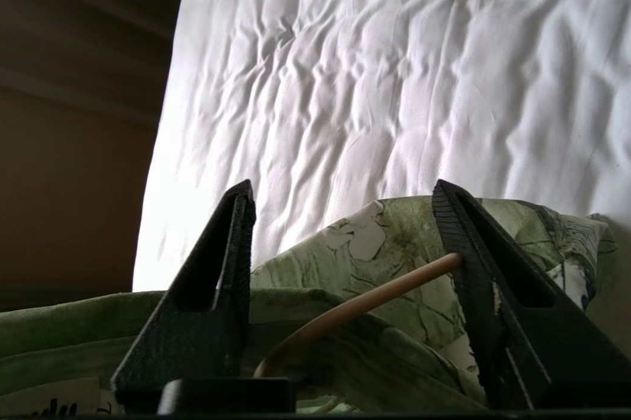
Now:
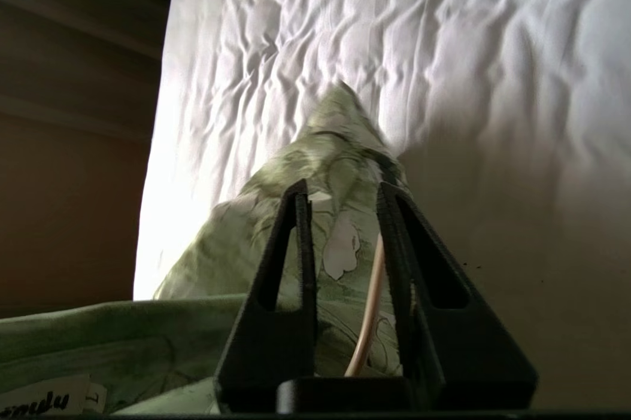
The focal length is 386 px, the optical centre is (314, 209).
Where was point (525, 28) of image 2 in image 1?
[566, 22]
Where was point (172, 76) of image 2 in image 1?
[183, 59]
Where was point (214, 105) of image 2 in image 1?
[225, 91]
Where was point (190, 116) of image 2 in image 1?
[199, 101]
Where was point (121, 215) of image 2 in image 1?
[124, 199]
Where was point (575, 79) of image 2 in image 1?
[619, 79]
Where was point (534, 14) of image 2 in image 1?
[578, 7]
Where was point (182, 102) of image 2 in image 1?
[192, 85]
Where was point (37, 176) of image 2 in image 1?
[41, 155]
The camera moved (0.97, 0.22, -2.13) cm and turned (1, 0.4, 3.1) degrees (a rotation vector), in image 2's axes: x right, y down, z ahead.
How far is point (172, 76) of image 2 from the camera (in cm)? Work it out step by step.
Same point in image 1: (183, 59)
Lens distortion: small
Corrected for the turn = (183, 59) rotated by (-1, -0.4, -3.1) degrees = (173, 74)
Disparity in y = 74 - 76 = -2 px, too small to triangulate
Depth by eye: about 71.0 cm
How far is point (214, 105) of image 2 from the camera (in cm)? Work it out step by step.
Same point in image 1: (225, 91)
Lens distortion: small
Corrected for the turn = (225, 91) rotated by (-1, -0.4, -3.1) degrees = (217, 103)
Disparity in x = 217 - 214 = 3 px, too small to triangulate
Depth by eye: about 62.7 cm
